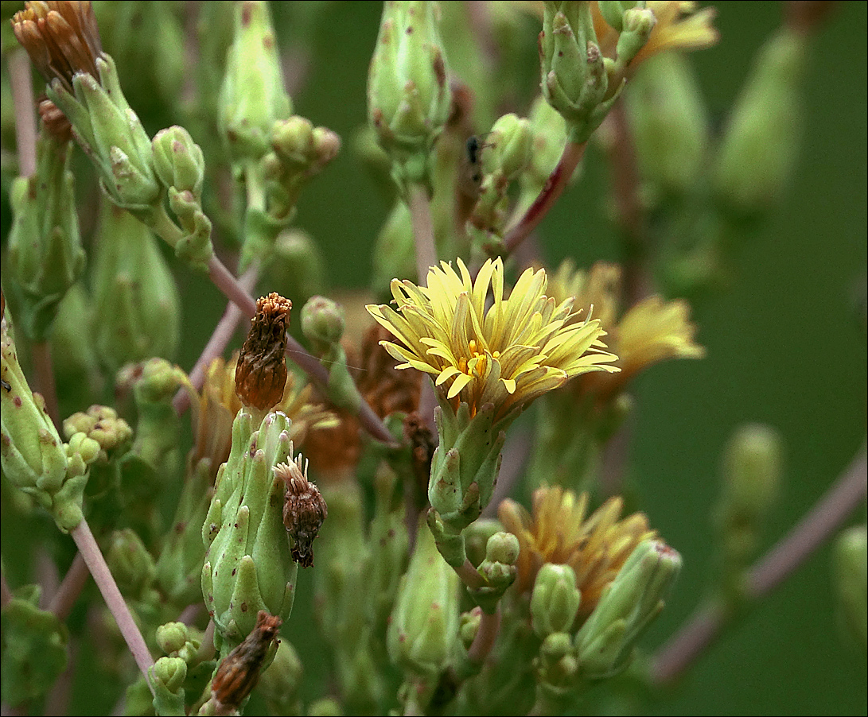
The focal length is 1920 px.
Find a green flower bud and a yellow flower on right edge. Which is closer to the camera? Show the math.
Green flower bud: pixel (249, 532), depth ~ 9.7 cm
Yellow flower on right edge: pixel (628, 330), depth ~ 12.2 cm
Depths: 9.7 < 12.2
Closer: green flower bud
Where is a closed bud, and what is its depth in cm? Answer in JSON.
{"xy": [45, 238], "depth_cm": 11.1}
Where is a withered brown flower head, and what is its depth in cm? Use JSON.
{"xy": [574, 539], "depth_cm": 11.1}
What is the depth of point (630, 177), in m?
0.15
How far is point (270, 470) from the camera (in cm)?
9.7
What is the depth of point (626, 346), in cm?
12.2
